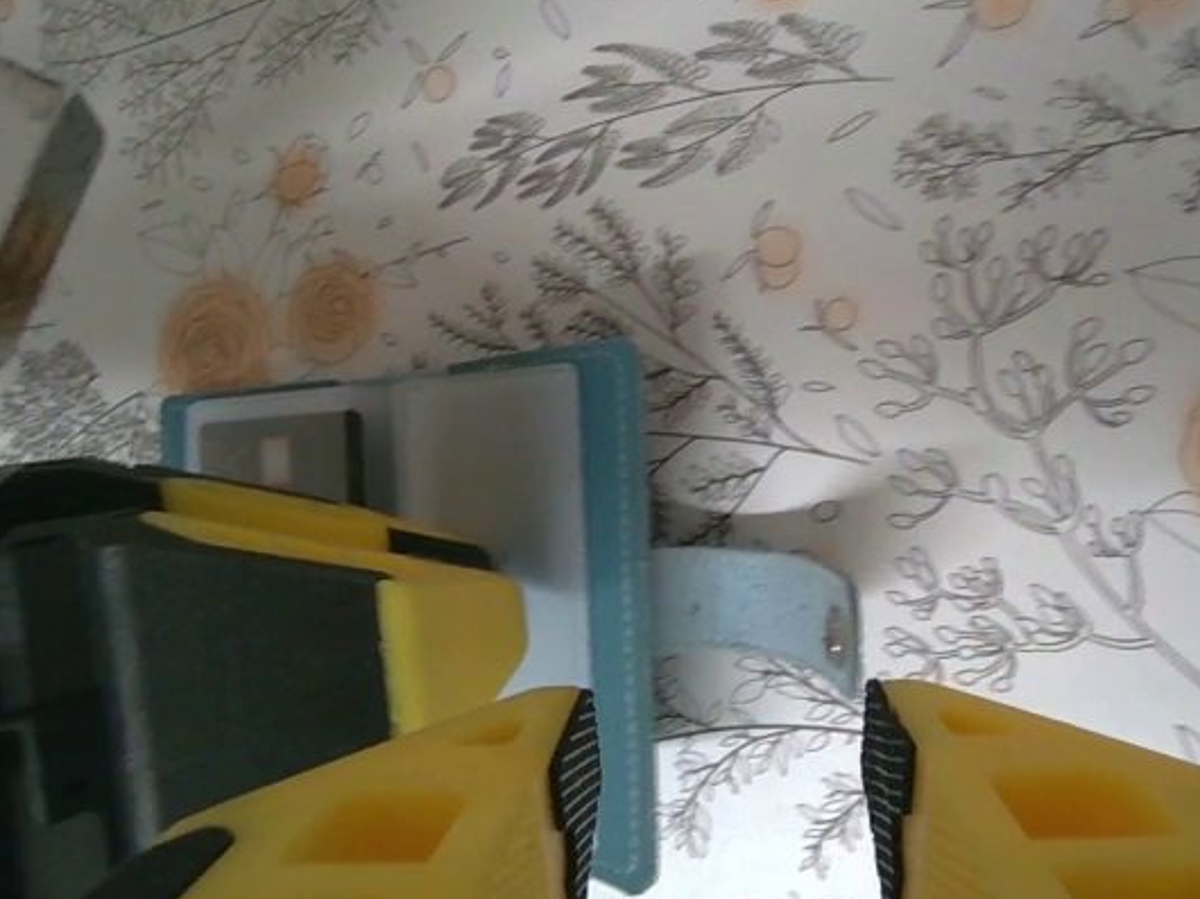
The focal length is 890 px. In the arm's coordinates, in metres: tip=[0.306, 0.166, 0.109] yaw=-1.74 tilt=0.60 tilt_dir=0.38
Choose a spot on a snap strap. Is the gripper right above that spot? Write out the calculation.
Snap strap: pixel (759, 612)
Spot straight below the gripper: (882, 586)
Offset right in the picture ≈ -0.023 m
Offset up in the picture ≈ -0.005 m
Picture right, in the arm's axes = (cos(yaw), sin(yaw)) = (cos(-1.74), sin(-1.74)) = (-0.168, -0.986)
Picture up, in the arm's axes = (-sin(yaw), cos(yaw)) = (0.986, -0.168)
Move = offset right × picture right + offset up × picture up = -0.023 × (-0.168, -0.986) + (-0.005) × (0.986, -0.168) = (-0.001, 0.024) m
Goal = tip + move = (0.306, 0.166) + (-0.001, 0.024) = (0.305, 0.190) m
Length of the move = √((-0.001)² + 0.024²) = 0.024 m
Lined up (within 0.02 m)? 0.024 ≥ 0.02, so no
